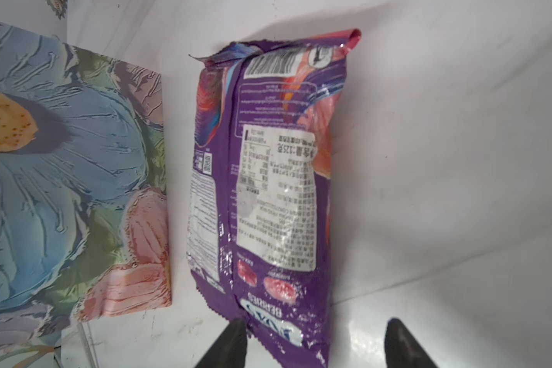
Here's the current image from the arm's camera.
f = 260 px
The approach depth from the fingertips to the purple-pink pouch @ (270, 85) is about 0.065m.
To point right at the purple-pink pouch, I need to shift 0.018m left and 0.072m up.
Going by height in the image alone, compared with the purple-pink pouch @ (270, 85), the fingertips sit lower.
